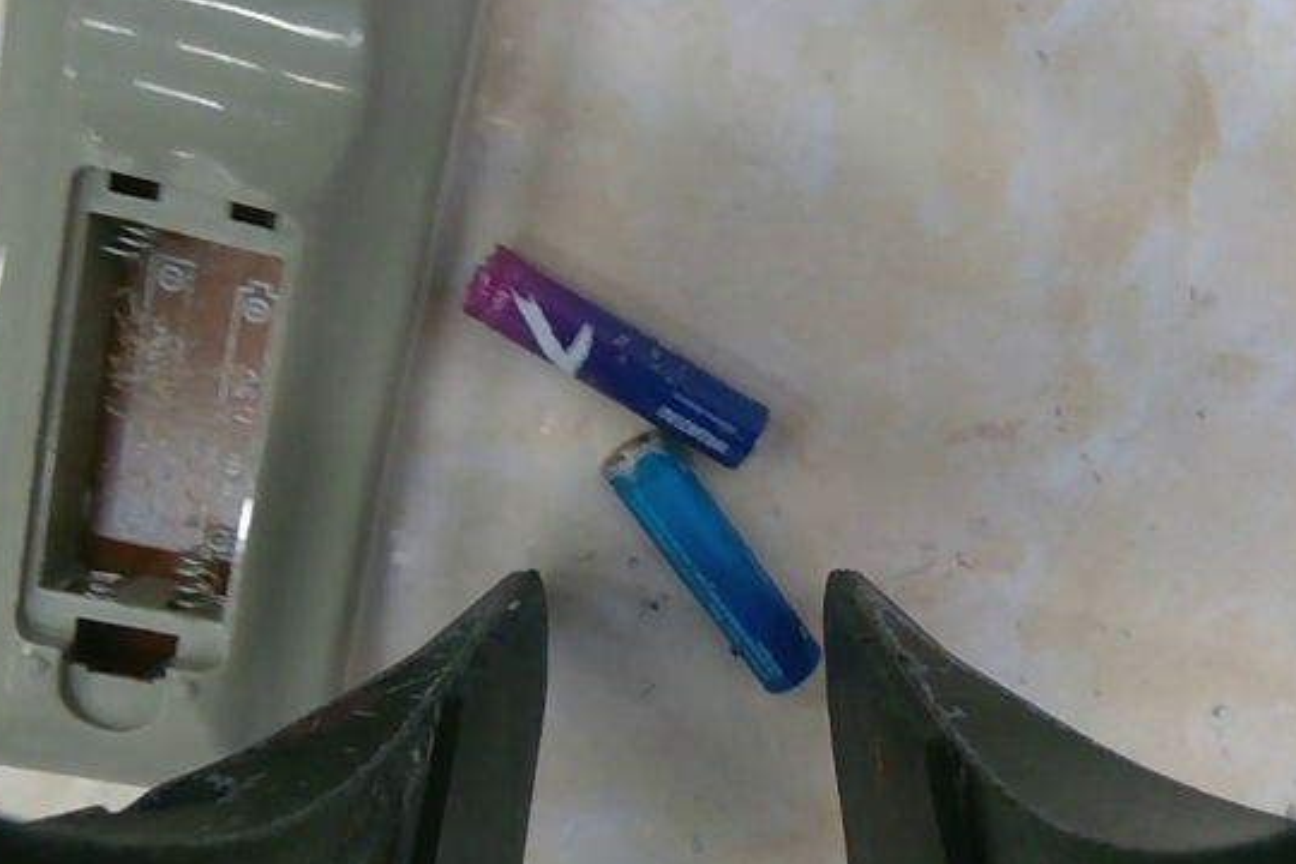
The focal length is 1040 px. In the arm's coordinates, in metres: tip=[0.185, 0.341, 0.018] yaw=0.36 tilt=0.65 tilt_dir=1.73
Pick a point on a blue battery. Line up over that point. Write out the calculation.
Blue battery: pixel (651, 478)
Where the gripper would land: (685, 603)
Error right in the image ≈ -0.005 m
Error up in the image ≈ 0.020 m
Image right, in the arm's axes = (cos(yaw), sin(yaw)) = (cos(0.36), sin(0.36)) = (0.936, 0.352)
Image up, in the arm's axes = (-sin(yaw), cos(yaw)) = (-0.352, 0.936)
Move = error right · image right + error up · image up = -0.005 · (0.936, 0.352) + 0.020 · (-0.352, 0.936) = (-0.012, 0.017) m
New position = tip + move = (0.185, 0.341) + (-0.012, 0.017) = (0.173, 0.358) m
Length of the move = √((-0.012)² + 0.017²) = 0.021 m
Lined up before the move (within 0.02 m)? 0.021 ≥ 0.02, so no
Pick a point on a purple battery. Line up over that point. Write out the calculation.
Purple battery: pixel (524, 303)
Where the gripper would land: (685, 603)
Error right in the image ≈ -0.021 m
Error up in the image ≈ 0.043 m
Image right, in the arm's axes = (cos(yaw), sin(yaw)) = (cos(0.36), sin(0.36)) = (0.936, 0.352)
Image up, in the arm's axes = (-sin(yaw), cos(yaw)) = (-0.352, 0.936)
Move = error right · image right + error up · image up = -0.021 · (0.936, 0.352) + 0.043 · (-0.352, 0.936) = (-0.035, 0.033) m
New position = tip + move = (0.185, 0.341) + (-0.035, 0.033) = (0.150, 0.374) m
Length of the move = √((-0.035)² + 0.033²) = 0.048 m
Lined up before the move (within 0.02 m)? 0.048 ≥ 0.02, so no
